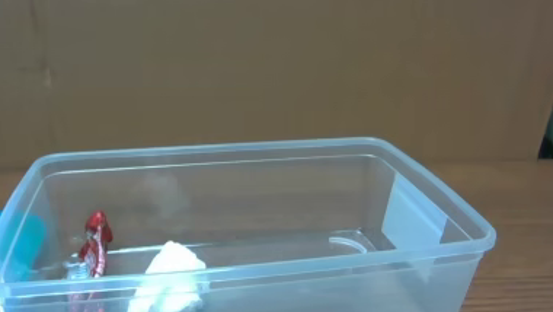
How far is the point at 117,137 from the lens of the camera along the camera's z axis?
604mm

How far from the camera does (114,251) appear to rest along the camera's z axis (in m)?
0.43

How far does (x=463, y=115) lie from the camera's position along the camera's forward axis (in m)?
0.68

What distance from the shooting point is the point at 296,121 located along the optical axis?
0.64 m

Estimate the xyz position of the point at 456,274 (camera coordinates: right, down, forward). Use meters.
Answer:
(0.118, 0.079, 0.321)

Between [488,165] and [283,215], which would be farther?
[488,165]

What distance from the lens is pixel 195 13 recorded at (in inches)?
22.17

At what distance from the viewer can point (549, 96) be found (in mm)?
694

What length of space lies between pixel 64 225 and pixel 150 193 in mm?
81

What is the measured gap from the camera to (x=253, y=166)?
1.449 ft

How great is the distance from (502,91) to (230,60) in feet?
1.23

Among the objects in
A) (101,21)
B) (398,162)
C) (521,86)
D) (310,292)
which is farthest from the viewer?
(521,86)

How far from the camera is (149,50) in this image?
0.57 m

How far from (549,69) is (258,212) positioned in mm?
473

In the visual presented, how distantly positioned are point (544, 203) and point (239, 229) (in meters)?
0.38

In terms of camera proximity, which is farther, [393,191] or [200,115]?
[200,115]

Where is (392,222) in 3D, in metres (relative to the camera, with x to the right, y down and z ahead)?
(0.104, 0.061, 0.439)

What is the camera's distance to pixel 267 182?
1.479ft

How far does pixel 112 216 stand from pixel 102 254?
0.07 metres

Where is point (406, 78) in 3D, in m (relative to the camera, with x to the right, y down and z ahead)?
(0.168, -0.101, 0.644)

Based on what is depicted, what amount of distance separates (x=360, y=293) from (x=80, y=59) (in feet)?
1.43

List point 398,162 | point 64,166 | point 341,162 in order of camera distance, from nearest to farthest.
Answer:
point 64,166
point 398,162
point 341,162

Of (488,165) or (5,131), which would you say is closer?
(5,131)
